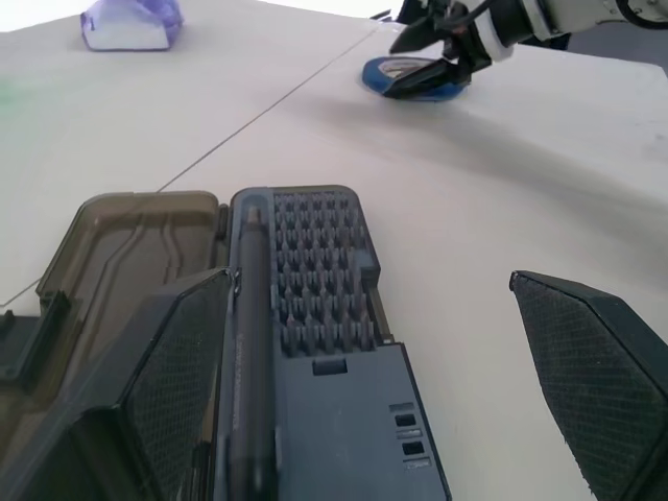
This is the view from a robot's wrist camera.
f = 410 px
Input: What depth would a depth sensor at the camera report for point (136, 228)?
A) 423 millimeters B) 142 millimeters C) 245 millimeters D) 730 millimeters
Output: C) 245 millimeters
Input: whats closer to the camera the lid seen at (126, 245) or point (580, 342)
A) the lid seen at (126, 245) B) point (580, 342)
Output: B) point (580, 342)
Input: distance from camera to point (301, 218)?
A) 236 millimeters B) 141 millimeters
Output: A) 236 millimeters
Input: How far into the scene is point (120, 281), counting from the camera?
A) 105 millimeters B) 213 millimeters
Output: B) 213 millimeters
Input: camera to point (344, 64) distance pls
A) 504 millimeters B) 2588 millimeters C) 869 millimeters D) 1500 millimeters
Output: A) 504 millimeters
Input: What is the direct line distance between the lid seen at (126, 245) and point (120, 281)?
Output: 29 millimeters
